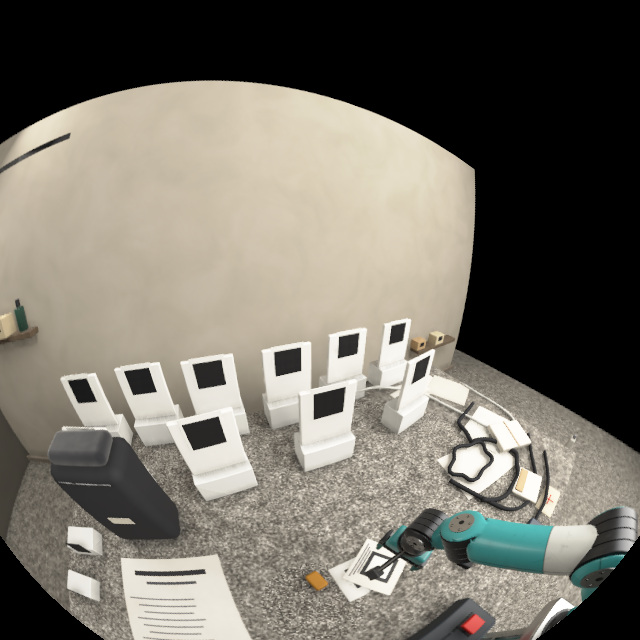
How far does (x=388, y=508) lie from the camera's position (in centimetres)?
58.9

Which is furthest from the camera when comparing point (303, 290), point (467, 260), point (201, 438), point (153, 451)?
point (467, 260)

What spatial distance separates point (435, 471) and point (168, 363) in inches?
60.18

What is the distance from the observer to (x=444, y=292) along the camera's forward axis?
7.257 ft

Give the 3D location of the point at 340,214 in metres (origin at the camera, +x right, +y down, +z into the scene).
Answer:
(0.136, -0.698, 1.427)

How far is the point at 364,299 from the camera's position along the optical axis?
1739 mm

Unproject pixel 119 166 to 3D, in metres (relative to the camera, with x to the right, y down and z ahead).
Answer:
(-1.089, -0.834, 0.722)

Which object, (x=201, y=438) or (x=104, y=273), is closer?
(x=201, y=438)

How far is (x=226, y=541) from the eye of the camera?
444 mm

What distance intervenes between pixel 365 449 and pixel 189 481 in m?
0.727

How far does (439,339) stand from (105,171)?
10.019 ft

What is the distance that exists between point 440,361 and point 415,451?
6.904 ft

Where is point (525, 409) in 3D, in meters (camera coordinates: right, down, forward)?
(2.362, 1.029, 1.788)

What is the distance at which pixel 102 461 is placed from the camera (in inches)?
10.60

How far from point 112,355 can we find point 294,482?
4.201 feet

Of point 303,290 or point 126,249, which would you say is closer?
point 126,249

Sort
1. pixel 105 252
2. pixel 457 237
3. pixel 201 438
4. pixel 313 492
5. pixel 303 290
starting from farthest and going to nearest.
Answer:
1. pixel 457 237
2. pixel 303 290
3. pixel 105 252
4. pixel 313 492
5. pixel 201 438

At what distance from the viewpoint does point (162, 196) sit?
36.19 inches

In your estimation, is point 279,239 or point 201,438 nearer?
point 201,438

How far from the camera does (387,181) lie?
1496 mm

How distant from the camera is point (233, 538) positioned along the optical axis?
0.460m

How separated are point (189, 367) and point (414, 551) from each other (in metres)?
0.866

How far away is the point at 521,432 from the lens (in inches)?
29.93
